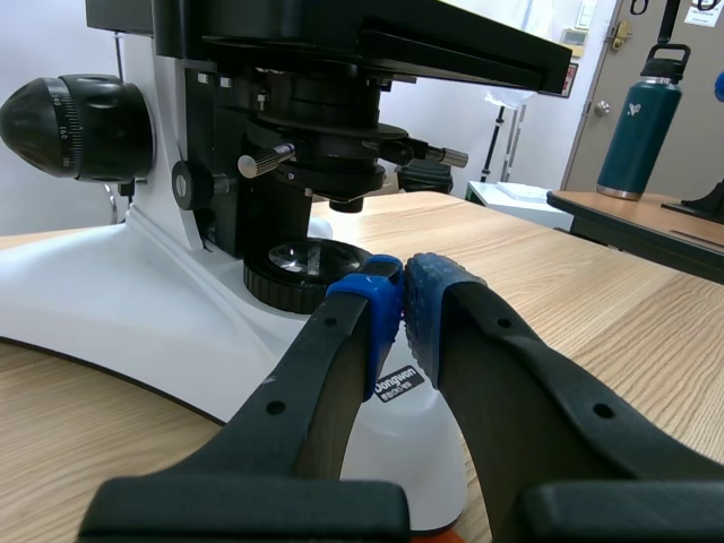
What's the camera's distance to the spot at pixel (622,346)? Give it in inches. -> 13.8 in
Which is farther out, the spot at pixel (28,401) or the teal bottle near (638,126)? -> the teal bottle near (638,126)
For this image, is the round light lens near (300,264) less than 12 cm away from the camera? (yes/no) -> no
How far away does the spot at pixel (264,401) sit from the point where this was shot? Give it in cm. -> 7.0 cm
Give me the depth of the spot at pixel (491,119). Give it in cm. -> 267.0 cm
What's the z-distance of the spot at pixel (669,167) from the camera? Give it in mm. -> 2484 mm
